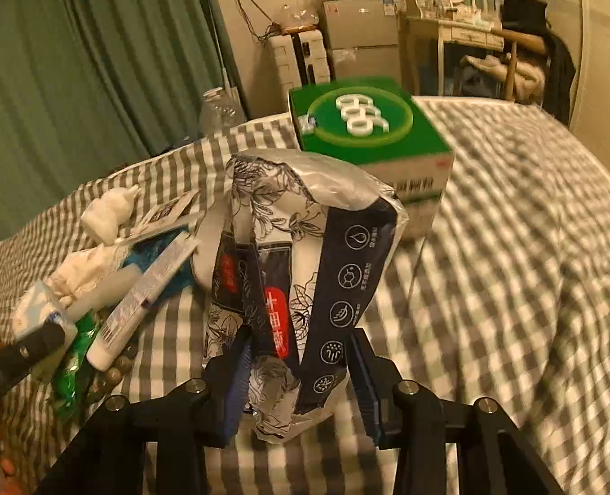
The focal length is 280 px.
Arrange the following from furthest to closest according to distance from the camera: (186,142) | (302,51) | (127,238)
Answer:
(186,142) > (302,51) > (127,238)

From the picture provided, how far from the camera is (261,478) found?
102 millimetres

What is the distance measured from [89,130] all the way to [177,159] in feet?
5.398

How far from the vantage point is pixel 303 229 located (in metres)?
0.090

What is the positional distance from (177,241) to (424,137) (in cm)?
16.3

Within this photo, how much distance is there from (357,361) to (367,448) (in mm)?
61

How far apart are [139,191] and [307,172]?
9.04 inches

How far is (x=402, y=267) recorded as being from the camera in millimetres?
163

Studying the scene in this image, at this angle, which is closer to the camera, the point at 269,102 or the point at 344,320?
the point at 344,320

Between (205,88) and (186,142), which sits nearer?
(186,142)

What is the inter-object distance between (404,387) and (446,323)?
0.080m

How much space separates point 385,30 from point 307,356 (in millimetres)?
1621

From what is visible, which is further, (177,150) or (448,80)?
(448,80)

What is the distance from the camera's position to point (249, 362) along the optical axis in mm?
94

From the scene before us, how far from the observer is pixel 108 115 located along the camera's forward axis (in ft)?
4.523

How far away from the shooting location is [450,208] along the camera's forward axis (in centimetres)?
18.3

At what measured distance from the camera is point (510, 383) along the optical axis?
10.6 centimetres

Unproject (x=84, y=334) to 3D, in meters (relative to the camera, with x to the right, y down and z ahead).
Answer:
(-0.150, 0.057, 0.137)

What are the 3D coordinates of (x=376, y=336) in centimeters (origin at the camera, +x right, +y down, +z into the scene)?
(3.9, 4.8, 14.1)

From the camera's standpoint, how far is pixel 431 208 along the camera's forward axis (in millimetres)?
149

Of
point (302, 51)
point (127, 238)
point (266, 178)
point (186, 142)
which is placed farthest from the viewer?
point (186, 142)

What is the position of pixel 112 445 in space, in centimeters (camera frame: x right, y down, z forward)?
(-4.9, 4.9, 4.3)

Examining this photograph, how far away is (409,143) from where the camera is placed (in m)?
0.121
